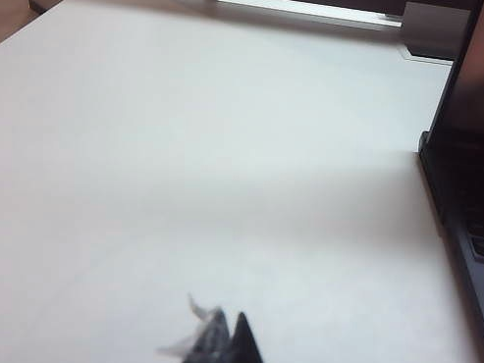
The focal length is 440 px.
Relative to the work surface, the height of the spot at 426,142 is 20mm.
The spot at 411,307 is 0mm above the work surface.
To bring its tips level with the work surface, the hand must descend 134mm.
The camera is 219mm above the work surface.
